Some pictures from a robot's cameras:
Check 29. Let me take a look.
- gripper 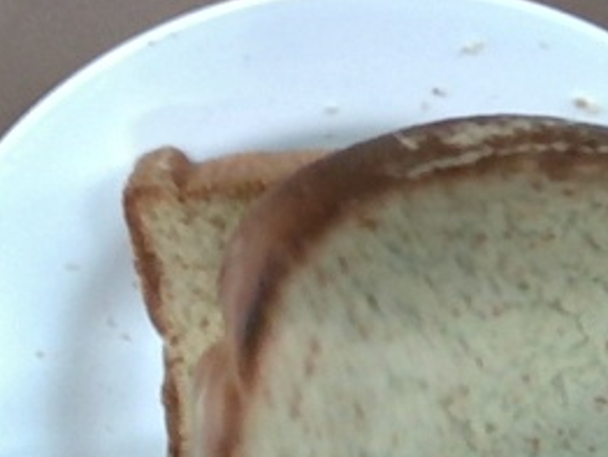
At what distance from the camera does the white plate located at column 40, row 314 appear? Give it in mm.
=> It's about 203 mm away.
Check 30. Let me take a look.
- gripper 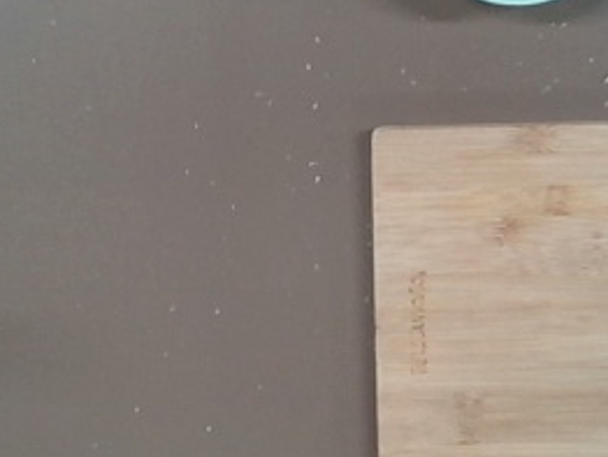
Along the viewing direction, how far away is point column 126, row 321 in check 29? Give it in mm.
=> Depth: 213 mm.
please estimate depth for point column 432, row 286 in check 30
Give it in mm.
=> Around 550 mm.
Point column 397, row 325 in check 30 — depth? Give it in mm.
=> Close to 558 mm.
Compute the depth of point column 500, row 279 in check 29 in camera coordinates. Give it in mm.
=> Maybe 157 mm.
